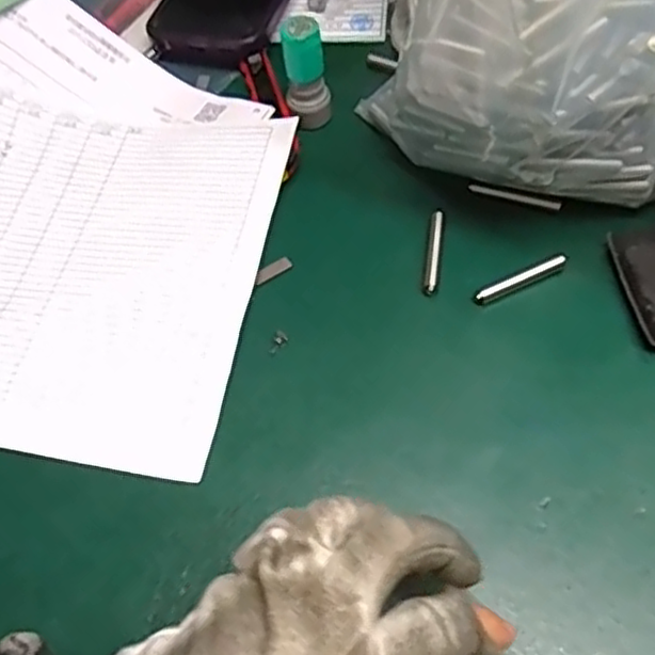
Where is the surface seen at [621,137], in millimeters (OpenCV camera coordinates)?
(137, -89, 350)

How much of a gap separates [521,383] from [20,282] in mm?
256

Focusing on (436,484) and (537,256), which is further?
(537,256)

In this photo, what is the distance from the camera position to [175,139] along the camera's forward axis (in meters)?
0.44

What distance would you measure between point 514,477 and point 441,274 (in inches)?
4.22

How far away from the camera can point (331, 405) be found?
1.112 ft

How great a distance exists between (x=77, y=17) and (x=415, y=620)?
397 millimetres

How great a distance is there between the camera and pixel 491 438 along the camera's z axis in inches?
12.85

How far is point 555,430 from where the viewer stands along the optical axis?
32.7cm

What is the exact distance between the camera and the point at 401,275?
377mm

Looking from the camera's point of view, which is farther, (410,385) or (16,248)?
(16,248)

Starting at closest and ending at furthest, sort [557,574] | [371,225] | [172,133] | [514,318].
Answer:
1. [557,574]
2. [514,318]
3. [371,225]
4. [172,133]

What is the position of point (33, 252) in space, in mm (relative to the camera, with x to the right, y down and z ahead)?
(-156, -40, 400)

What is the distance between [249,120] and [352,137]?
0.06 meters

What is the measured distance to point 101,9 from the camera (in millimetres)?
502

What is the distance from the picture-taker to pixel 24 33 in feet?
1.47

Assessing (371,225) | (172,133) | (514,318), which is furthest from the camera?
(172,133)

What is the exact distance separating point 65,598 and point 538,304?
248 millimetres

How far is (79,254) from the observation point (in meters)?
0.40

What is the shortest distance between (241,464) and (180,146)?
0.20m

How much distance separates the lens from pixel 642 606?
284mm

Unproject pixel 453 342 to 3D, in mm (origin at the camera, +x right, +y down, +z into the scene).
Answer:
(60, 7, 355)
